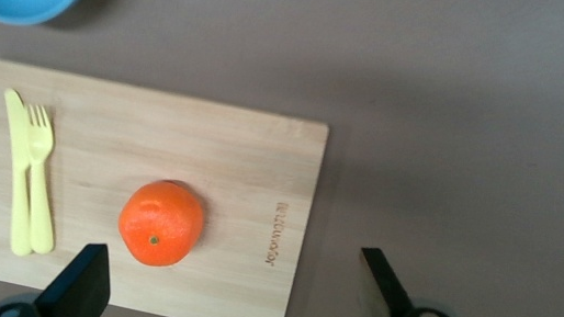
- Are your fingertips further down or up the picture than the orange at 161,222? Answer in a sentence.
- The fingertips are further down in the picture.
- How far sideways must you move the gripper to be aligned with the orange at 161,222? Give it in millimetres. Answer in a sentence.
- Measured sideways from the fingers, the position of the orange at 161,222 is 76 mm to the left.
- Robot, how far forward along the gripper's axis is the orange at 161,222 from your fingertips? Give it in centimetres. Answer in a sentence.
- Moving straight along its axis, the tool tip reaches the level of the orange at 161,222 after 19.8 cm.
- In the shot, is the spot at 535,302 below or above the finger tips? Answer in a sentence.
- In the shot, the spot at 535,302 is below the finger tips.
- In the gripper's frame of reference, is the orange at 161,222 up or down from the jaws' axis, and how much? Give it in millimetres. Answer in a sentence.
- The up/down offset of the orange at 161,222 from the tool axis, in gripper coordinates, is 52 mm down.
